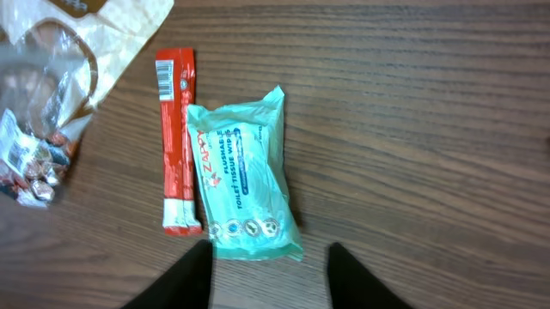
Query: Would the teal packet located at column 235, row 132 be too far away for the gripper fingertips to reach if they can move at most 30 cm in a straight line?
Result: no
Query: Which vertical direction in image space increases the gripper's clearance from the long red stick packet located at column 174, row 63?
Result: down
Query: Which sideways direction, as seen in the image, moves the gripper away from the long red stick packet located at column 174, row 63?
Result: right
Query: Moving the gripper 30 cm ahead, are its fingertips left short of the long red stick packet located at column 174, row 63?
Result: no
